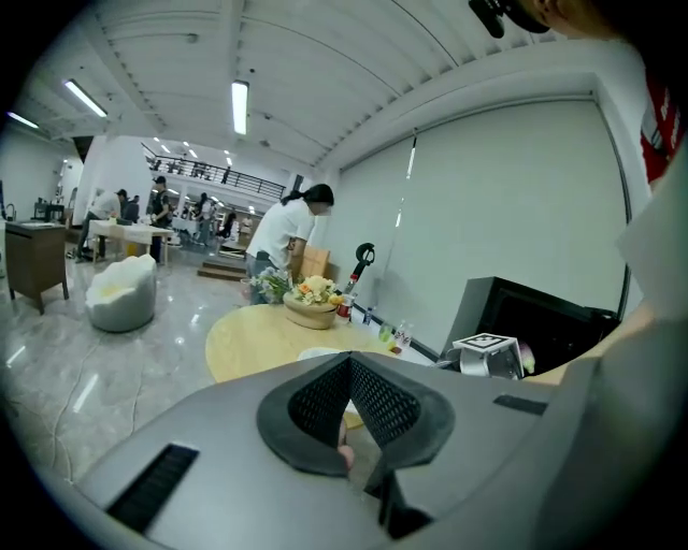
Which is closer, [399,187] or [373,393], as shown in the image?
[373,393]

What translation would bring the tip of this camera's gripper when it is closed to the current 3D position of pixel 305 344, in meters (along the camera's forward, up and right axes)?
(0.374, -0.173, -0.134)

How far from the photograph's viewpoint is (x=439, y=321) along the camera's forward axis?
42.49 inches

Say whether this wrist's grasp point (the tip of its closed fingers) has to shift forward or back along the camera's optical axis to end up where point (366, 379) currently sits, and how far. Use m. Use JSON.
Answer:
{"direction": "back", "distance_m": 0.026}

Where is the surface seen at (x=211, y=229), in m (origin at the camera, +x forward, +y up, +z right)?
(3.632, 1.208, -3.675)

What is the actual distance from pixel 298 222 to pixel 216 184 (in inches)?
178.64

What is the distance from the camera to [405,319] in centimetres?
132.4

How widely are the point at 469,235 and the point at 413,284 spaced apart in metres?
0.58

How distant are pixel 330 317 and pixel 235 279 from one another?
2.96 meters

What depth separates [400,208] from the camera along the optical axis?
5.113 ft

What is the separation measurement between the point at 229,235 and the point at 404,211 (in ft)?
14.91

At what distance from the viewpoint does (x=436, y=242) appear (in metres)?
1.19

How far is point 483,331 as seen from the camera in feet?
0.98

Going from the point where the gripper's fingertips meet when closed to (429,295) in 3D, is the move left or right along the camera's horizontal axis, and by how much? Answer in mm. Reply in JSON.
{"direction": "right", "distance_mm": 648}

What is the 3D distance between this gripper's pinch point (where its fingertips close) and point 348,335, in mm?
549

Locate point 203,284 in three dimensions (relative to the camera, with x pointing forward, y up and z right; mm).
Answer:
(2114, -174, -2265)

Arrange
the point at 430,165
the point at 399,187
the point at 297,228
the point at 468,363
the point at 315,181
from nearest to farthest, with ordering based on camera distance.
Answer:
the point at 468,363 < the point at 297,228 < the point at 430,165 < the point at 399,187 < the point at 315,181

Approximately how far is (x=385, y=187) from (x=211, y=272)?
3.19m

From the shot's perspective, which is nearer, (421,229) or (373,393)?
(373,393)

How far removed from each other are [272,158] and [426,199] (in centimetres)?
342.7

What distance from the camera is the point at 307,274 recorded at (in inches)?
106.35

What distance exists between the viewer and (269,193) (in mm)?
4144

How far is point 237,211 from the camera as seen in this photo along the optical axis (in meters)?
3.90

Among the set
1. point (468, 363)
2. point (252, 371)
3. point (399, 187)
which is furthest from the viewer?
point (399, 187)

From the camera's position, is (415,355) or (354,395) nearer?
(354,395)

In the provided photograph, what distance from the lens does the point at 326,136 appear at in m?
2.34

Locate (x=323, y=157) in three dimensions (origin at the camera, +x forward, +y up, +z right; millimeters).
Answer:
(3045, 2499, -481)
